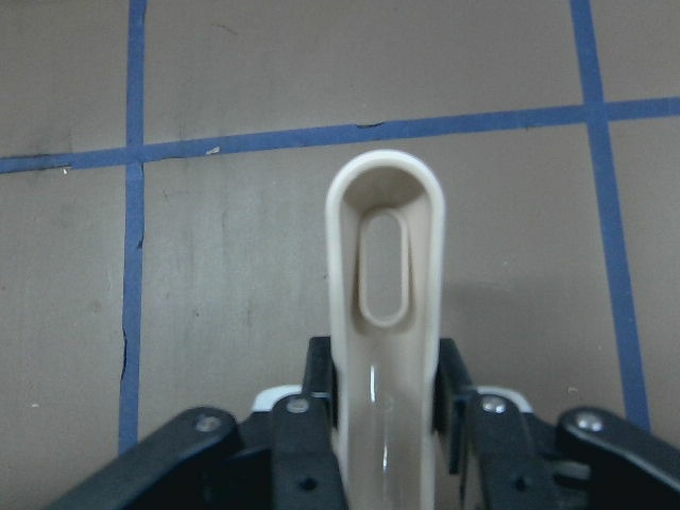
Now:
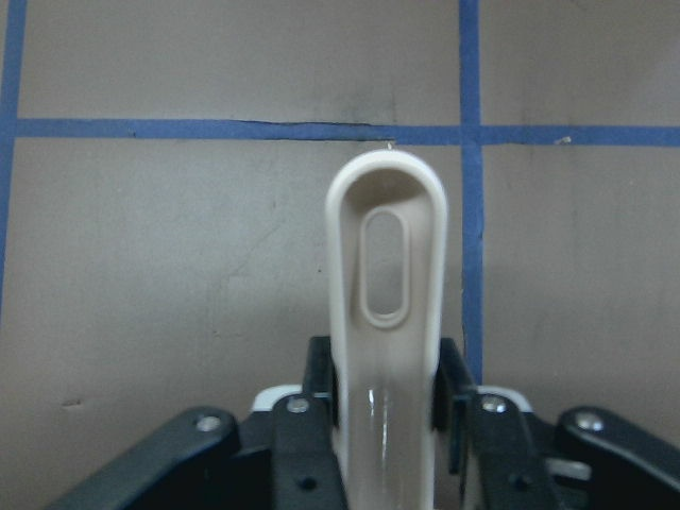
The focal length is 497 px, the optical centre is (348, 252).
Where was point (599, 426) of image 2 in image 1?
on the gripper
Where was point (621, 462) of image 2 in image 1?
on the gripper
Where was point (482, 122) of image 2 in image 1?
[145, 142]
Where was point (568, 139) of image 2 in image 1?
[218, 149]
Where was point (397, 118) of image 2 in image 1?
[73, 146]
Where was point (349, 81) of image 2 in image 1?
[35, 118]
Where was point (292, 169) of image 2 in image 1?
out of view
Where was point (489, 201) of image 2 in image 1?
[148, 212]
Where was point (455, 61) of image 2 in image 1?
[123, 91]
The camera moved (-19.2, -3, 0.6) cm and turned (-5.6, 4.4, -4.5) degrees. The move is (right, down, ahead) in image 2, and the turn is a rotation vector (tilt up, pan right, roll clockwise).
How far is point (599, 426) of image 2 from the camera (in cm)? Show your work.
Same point in image 1: it moves with the camera, so can't triangulate
Estimated depth ≈ 10.3 cm
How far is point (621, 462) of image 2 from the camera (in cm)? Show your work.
Same point in image 1: it moves with the camera, so can't triangulate
Estimated depth ≈ 9.5 cm
